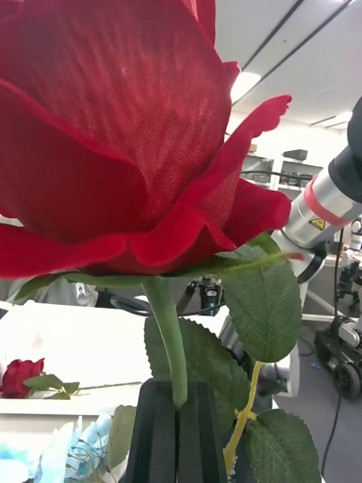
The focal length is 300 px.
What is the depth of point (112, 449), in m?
0.464
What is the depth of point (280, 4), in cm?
243.9
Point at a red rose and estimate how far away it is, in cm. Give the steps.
Position in the image: (13, 379)
Edge pixels: (22, 361), (22, 398)
Apparent span = 398 − 361 = 37 px
True span ≈ 6.7 cm
Distance = focal length × true span ÷ apparent span = 300 × 6.7 ÷ 37 = 54.3 cm
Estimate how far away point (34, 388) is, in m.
0.566
